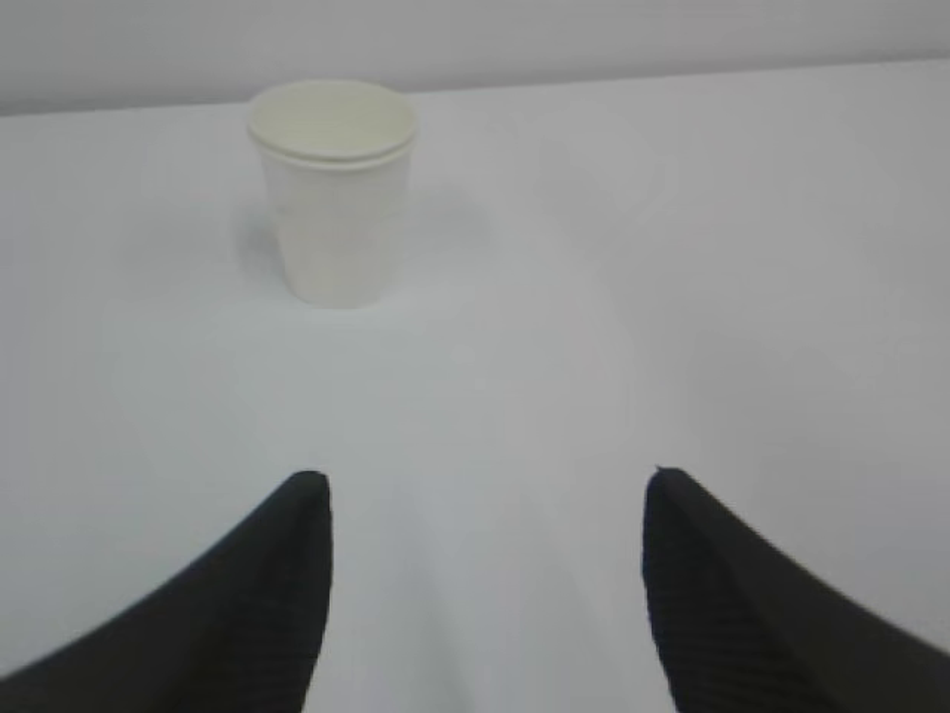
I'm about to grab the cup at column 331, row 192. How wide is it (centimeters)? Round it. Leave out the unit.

6

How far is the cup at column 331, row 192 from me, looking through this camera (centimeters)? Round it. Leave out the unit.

29

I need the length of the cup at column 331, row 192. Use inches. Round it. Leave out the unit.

4

